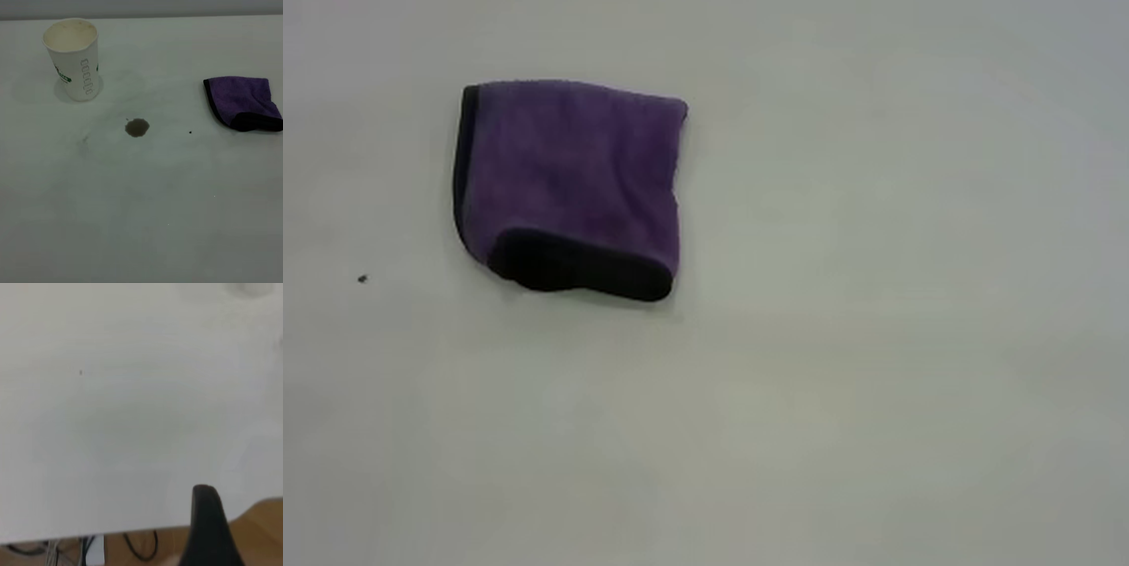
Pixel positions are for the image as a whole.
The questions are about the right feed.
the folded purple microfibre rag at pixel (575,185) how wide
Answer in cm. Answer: 10.7
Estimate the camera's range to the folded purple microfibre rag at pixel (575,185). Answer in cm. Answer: 58.7
